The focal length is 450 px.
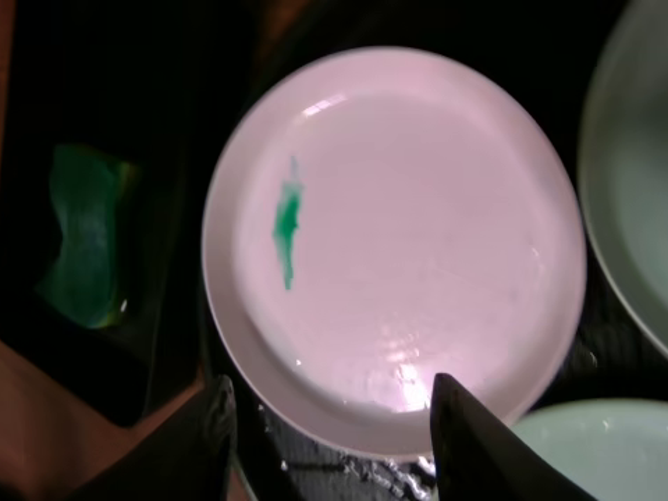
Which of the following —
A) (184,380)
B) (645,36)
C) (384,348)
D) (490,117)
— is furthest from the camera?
(184,380)

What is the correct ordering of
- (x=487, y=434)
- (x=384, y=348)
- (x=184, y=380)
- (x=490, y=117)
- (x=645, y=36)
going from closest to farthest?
(x=487, y=434) < (x=645, y=36) < (x=490, y=117) < (x=384, y=348) < (x=184, y=380)

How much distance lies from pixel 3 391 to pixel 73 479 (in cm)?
12.1

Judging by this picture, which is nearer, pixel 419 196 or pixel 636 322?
pixel 636 322

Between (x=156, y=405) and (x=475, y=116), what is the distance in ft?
0.760

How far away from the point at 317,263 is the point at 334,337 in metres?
0.039

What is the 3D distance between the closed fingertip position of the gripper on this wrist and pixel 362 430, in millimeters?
137

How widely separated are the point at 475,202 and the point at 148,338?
23.1 centimetres

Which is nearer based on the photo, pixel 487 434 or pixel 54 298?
pixel 487 434

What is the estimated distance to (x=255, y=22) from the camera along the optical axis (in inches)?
9.38

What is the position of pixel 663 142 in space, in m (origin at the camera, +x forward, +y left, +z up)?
(0.157, -0.114, 0.037)

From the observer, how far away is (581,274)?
0.529 ft

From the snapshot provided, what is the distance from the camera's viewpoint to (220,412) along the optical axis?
76 mm

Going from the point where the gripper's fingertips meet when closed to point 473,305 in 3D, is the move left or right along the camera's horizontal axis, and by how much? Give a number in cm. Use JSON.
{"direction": "right", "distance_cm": 6.2}

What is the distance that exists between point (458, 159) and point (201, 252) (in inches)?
5.78

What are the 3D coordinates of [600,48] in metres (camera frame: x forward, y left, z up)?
(0.171, -0.101, 0.077)

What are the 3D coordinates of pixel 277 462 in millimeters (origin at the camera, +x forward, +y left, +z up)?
(257, 32, -121)

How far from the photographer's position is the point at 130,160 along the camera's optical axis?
0.980ft

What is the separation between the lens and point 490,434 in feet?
0.235

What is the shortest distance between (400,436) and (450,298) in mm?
68

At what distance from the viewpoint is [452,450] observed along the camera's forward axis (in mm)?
83

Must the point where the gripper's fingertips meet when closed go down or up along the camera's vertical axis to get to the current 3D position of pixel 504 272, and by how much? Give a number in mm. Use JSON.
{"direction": "up", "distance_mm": 25}

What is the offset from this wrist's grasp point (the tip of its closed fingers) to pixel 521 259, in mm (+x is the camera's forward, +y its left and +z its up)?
(89, -78, 31)

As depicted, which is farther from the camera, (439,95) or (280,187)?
(280,187)

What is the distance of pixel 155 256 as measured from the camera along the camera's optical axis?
0.295 metres

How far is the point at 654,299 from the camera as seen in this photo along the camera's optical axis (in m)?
0.160

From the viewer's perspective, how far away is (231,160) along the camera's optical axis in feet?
0.763
